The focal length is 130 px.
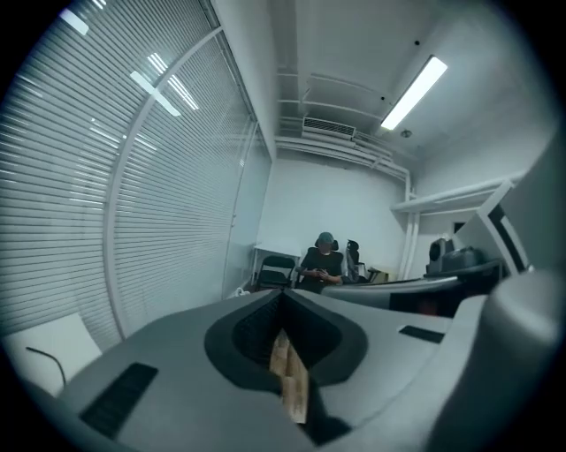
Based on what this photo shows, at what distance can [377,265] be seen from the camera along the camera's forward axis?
220.2cm

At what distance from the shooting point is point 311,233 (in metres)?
2.283

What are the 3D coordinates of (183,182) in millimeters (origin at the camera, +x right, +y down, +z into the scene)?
(-548, -249, 626)

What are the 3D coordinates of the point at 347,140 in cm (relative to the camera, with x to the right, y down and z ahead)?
(110.2, -143.0, 184.0)

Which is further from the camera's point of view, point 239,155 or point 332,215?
point 332,215

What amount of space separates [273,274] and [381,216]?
2324mm

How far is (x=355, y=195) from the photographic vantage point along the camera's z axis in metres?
2.293

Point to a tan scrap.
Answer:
(289,375)

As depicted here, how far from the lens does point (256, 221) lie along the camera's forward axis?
208.3 cm

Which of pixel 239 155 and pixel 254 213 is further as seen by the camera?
pixel 254 213

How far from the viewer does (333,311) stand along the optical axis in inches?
2.44

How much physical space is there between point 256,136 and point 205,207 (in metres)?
1.135

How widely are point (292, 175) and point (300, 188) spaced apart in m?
0.297

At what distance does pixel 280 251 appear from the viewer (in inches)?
82.19

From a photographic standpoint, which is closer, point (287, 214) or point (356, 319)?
point (356, 319)

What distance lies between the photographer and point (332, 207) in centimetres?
229.5

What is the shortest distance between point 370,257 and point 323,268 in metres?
1.447

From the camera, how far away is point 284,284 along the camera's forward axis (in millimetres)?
1682
